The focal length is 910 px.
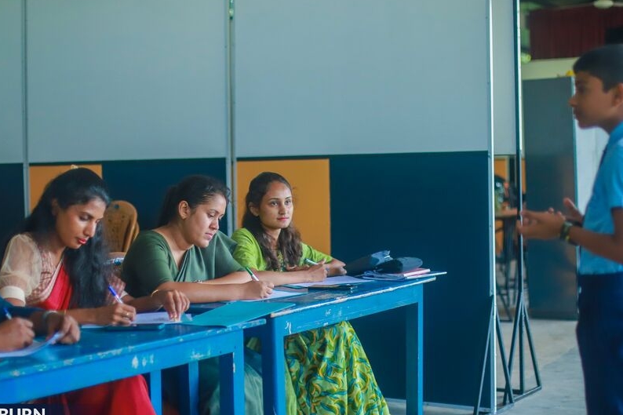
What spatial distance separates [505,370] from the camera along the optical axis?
4.37 metres

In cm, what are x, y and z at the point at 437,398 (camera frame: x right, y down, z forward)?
(61, 92, 440)

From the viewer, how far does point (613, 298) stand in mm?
2229

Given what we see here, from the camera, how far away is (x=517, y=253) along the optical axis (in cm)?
462

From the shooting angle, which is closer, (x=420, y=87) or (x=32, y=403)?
(x=32, y=403)

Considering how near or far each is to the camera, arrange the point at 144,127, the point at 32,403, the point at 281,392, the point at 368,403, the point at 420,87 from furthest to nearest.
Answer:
the point at 144,127 → the point at 420,87 → the point at 368,403 → the point at 281,392 → the point at 32,403

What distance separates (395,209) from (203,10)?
5.00 ft

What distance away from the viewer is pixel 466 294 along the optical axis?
4287 mm

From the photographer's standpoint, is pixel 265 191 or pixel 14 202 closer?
pixel 265 191

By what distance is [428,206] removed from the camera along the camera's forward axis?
4.34m

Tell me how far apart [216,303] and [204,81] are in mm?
2180

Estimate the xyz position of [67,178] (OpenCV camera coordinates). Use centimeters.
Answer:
(-74, -9, 278)

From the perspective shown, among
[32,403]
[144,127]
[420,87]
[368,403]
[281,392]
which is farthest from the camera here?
[144,127]

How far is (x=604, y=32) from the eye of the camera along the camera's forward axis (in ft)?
46.8

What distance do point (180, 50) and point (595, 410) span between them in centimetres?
333

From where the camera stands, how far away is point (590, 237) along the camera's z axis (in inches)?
88.2

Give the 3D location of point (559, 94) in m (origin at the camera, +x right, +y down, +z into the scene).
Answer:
(1.86, -0.85, 6.85)

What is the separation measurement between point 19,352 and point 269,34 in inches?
116

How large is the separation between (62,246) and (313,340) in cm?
101

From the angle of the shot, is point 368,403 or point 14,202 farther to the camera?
point 14,202

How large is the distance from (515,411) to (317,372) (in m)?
1.48

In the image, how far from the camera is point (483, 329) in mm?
4253

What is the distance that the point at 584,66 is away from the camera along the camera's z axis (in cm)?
238
